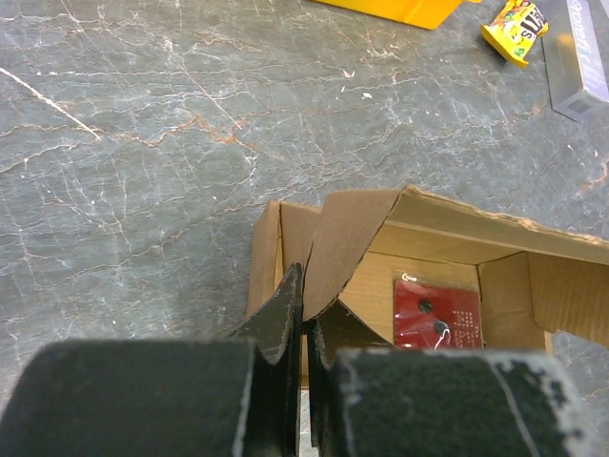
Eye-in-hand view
The depth of the spot at (162,279) is 214 millimeters.
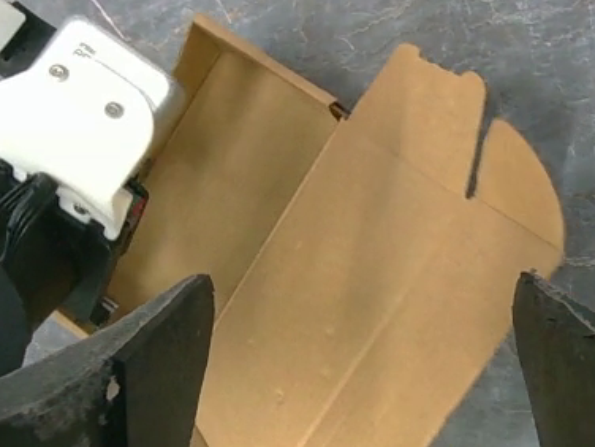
The depth of the spot at (306,148) is 360 millimeters.
